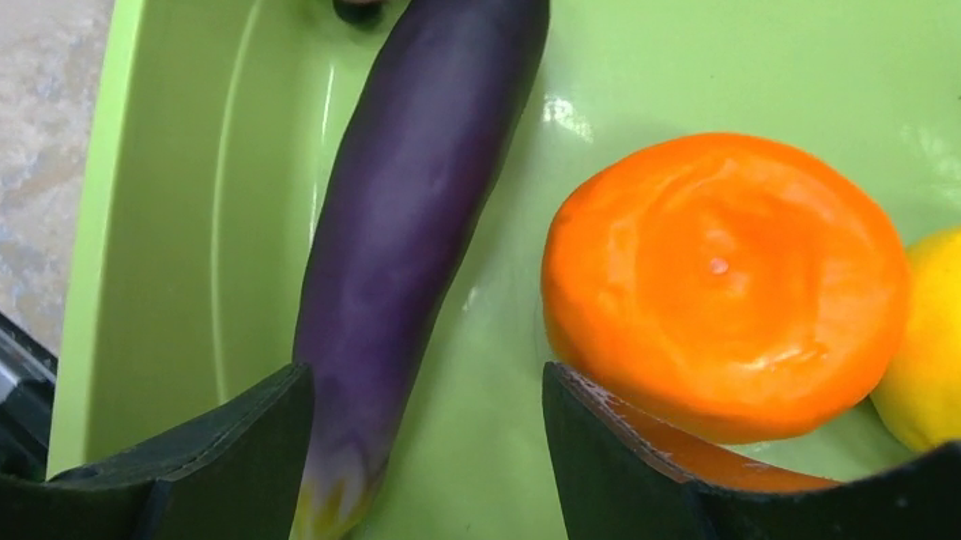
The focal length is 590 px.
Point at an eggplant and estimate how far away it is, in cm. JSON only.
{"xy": [425, 142], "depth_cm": 17.3}
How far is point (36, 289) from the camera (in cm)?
21.9
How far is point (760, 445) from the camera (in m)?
0.168
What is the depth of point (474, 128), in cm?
17.5
